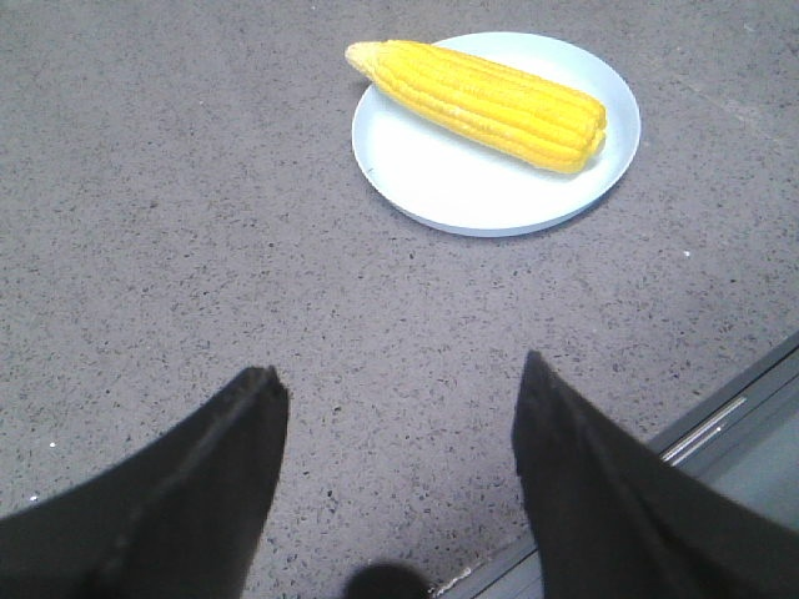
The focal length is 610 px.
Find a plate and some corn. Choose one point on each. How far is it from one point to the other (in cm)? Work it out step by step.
Plate: at (453, 184), depth ≈ 38.8 cm
Corn: at (519, 112), depth ≈ 36.5 cm
Offset across the image ≈ 5.4 cm
Depth offset = 38.8 − 36.5 = 2.3 cm
Distance = √(offset across the image² + depth offset²) = √(5.4² + 2.3²) = 5.9 cm
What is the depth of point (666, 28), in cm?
46.3
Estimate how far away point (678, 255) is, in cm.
34.6
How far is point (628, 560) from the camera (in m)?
0.076
